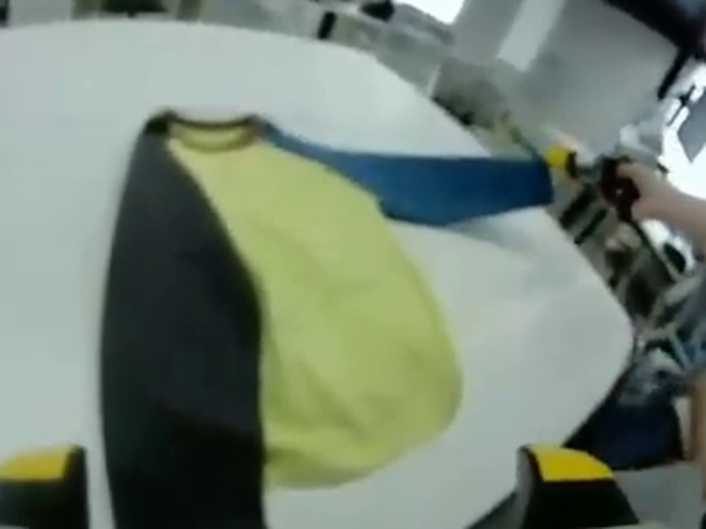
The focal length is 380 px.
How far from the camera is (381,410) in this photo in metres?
0.268

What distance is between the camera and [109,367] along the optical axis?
19.3 cm

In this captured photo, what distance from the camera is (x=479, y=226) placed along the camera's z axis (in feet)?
1.843

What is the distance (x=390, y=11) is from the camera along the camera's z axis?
99.91 inches

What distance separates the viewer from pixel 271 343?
0.858 ft

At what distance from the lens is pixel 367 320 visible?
319 millimetres

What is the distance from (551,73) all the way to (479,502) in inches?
207.15

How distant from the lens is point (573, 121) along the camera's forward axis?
13.039ft

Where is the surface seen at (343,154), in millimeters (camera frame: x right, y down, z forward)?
(-10, -157, 533)

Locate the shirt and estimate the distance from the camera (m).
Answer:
[304,320], 0.292 m

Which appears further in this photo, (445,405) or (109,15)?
(109,15)

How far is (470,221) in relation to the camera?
55.9 cm

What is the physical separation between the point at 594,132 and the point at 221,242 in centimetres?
493.1

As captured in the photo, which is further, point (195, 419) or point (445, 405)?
point (445, 405)

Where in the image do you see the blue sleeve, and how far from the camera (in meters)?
[457, 185], 0.532 meters

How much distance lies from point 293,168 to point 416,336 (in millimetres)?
249

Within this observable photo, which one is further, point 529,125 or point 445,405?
point 529,125

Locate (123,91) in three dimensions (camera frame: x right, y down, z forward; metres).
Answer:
(-0.329, -0.268, 0.457)

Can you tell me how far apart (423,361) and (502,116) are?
3.431m
